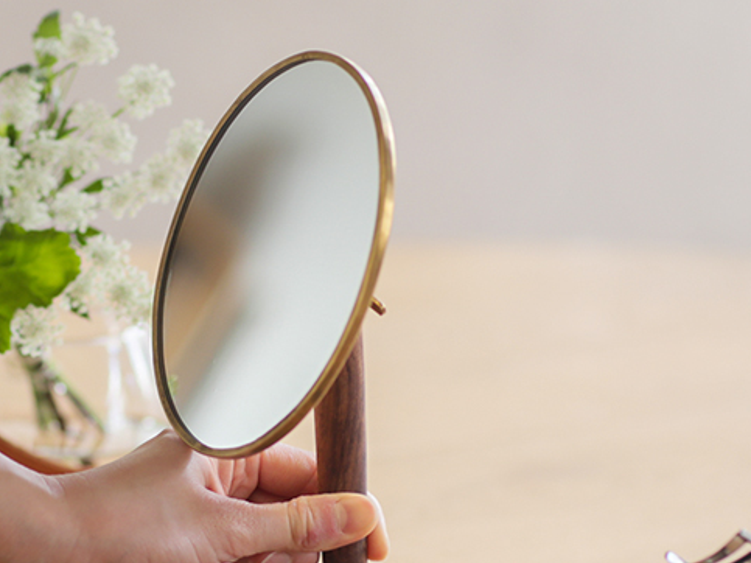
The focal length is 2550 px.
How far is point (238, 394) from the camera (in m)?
1.018
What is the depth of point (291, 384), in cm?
99.5
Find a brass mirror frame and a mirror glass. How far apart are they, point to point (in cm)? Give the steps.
Brass mirror frame: pixel (361, 293), depth ~ 97.2 cm
Mirror glass: pixel (272, 255), depth ~ 103.7 cm
Offset in the image plane ~ 3.6 cm
Depth offset = 103.7 - 97.2 = 6.5 cm
Total distance = sqrt(offset in the image plane**2 + depth offset**2) = sqrt(3.6**2 + 6.5**2) = 7.4 cm
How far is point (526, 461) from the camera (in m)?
1.486
